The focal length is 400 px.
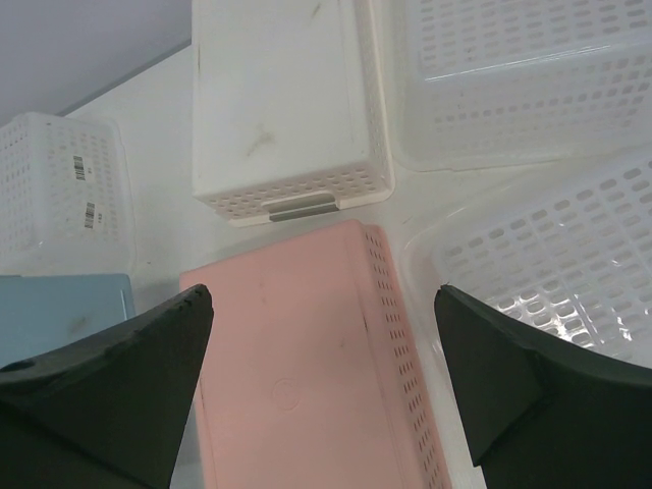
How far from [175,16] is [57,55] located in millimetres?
178

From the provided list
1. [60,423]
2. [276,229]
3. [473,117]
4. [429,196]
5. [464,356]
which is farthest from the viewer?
[276,229]

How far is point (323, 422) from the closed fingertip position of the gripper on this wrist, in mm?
207

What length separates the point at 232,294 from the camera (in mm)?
366

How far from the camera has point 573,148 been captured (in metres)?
0.36

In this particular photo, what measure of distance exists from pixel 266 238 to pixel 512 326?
0.38 meters

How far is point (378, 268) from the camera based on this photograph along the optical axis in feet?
1.15

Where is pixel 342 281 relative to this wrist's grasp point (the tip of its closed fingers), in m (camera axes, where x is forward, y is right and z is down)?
(0.184, 0.014, 0.011)

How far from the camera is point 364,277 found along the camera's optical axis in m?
0.33

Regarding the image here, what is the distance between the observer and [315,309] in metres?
0.34

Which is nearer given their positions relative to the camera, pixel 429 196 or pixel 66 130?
pixel 429 196

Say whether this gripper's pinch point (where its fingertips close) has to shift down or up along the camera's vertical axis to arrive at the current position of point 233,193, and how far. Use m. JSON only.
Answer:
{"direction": "up", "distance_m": 0.073}

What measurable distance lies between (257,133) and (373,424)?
28.3cm

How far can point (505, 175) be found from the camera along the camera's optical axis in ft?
1.26

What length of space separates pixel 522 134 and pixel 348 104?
0.16 metres

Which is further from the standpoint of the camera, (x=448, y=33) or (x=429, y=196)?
(x=429, y=196)

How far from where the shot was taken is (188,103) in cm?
54.3

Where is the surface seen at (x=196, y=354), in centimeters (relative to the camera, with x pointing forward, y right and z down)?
(13.2, -4.4, 3.6)

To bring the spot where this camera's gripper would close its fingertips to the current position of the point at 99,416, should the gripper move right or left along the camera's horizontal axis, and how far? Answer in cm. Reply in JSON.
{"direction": "left", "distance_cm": 4.3}

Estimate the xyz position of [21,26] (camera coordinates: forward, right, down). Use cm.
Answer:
(50.7, -39.4, -28.4)

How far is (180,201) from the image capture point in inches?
20.24

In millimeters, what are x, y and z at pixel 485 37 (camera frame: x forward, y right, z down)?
(310, 125, -166)

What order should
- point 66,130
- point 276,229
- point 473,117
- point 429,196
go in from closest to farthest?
point 473,117
point 429,196
point 276,229
point 66,130

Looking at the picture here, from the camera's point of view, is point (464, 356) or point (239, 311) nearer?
point (464, 356)

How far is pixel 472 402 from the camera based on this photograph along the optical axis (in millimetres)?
113

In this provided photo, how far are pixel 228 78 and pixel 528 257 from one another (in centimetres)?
34.8

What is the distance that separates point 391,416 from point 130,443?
247mm
